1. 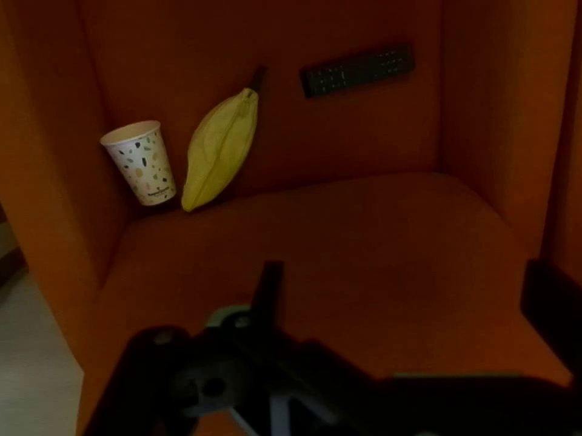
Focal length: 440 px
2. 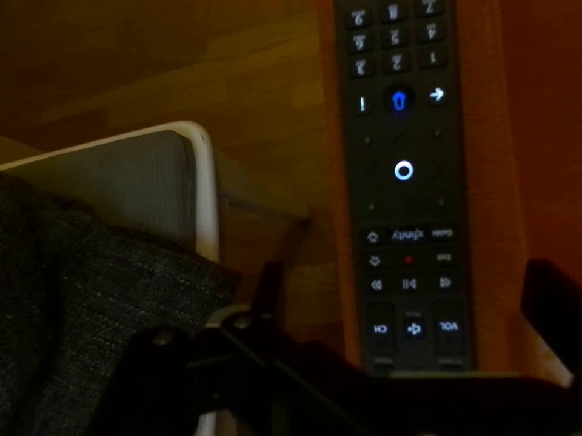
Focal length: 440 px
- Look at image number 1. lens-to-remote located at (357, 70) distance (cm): 71
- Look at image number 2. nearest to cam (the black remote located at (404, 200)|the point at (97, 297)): black remote located at (404, 200)
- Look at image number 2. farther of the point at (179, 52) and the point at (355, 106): point at (179, 52)
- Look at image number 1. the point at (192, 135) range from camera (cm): 73
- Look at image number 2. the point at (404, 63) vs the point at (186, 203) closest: point at (404, 63)
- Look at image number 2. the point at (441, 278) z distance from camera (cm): 16
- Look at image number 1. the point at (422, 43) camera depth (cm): 72
